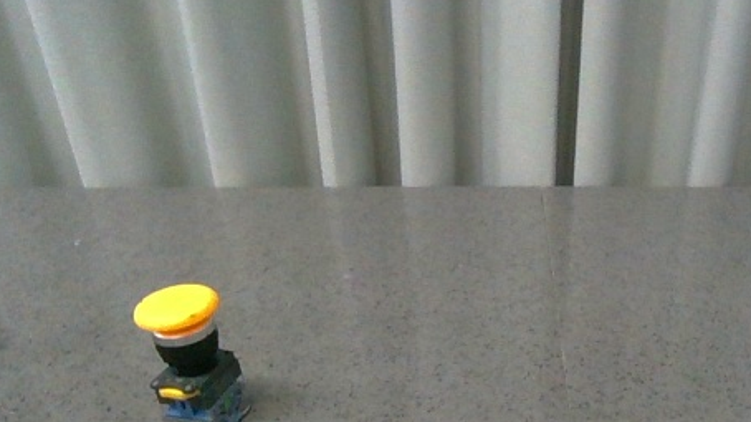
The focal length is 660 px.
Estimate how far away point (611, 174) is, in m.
0.683
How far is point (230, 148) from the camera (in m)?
0.677
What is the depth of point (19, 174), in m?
0.708
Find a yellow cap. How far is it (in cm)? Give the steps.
Position in the image: (179, 310)
Endpoints: (134, 310), (215, 310)
Apparent size = 215 − 134 = 81 px
Physical size ≈ 3.8 cm
Distance = focal length × physical size / apparent size = 660 × 3.8 / 81 = 31.0 cm
